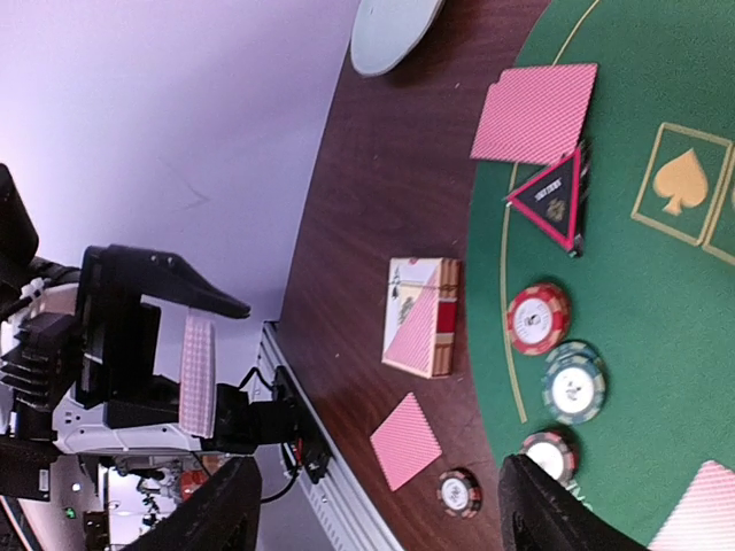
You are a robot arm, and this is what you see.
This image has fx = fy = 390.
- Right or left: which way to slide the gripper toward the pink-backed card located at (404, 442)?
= right
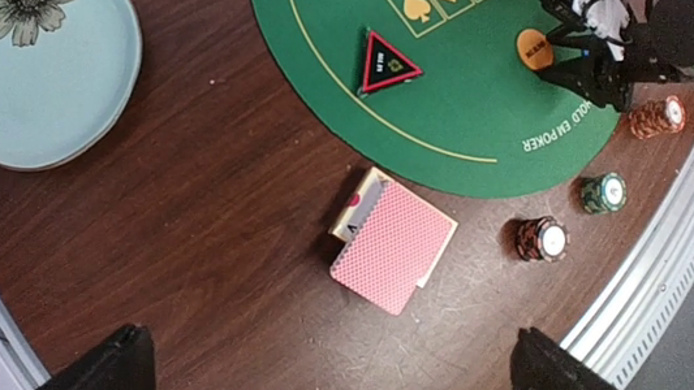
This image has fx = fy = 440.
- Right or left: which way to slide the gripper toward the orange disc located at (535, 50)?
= right
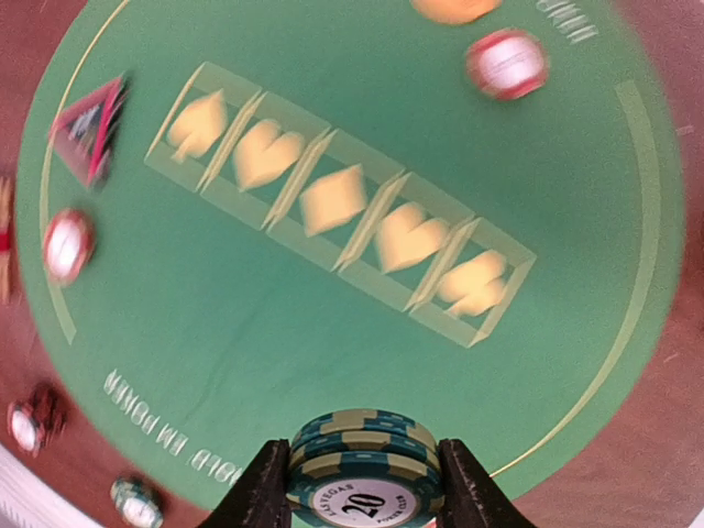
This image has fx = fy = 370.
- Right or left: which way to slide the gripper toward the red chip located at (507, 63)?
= right
